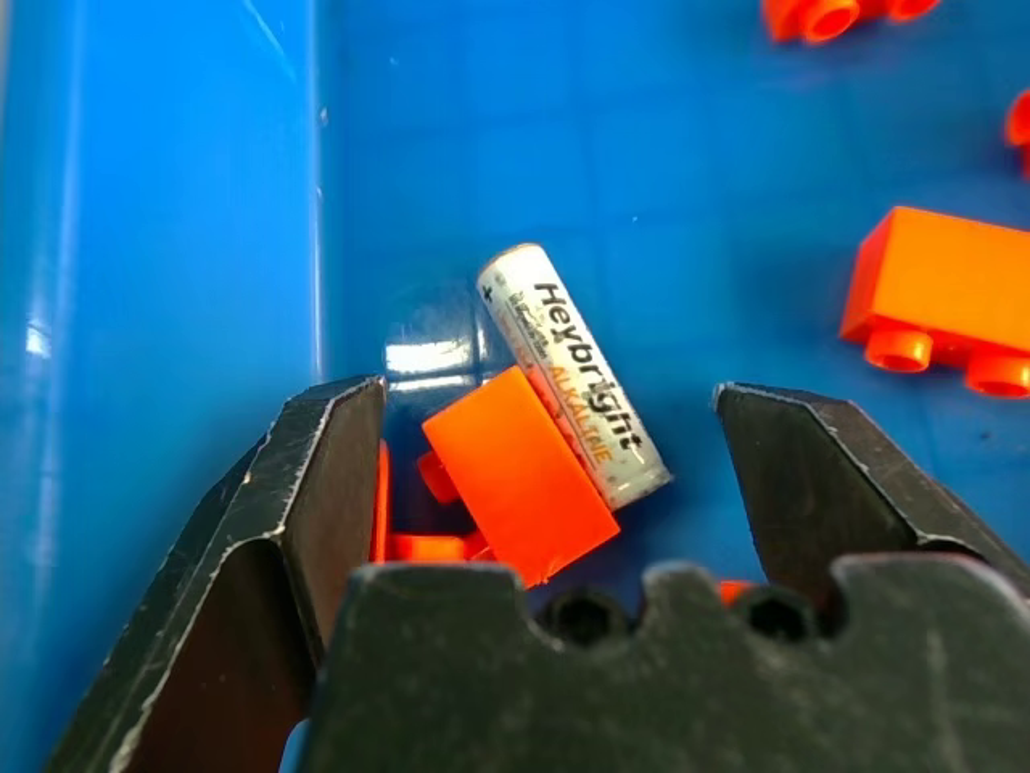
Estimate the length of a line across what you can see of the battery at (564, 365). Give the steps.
Actual size: about 5.3 cm
Endpoints: (502, 254), (639, 498)
Apparent size = sqrt((639 - 502)^2 + (498 - 254)^2) = 280 px
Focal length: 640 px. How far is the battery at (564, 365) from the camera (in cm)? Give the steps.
Distance from the camera = focal length * actual size / apparent size = 640 * 5.3 / 280 = 12.1 cm
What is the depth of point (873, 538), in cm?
6.5
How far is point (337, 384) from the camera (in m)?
0.09
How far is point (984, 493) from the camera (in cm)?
11.0
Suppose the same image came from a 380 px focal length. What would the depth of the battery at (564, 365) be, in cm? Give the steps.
Distance from the camera = focal length * actual size / apparent size = 380 * 5.3 / 280 = 7.2 cm
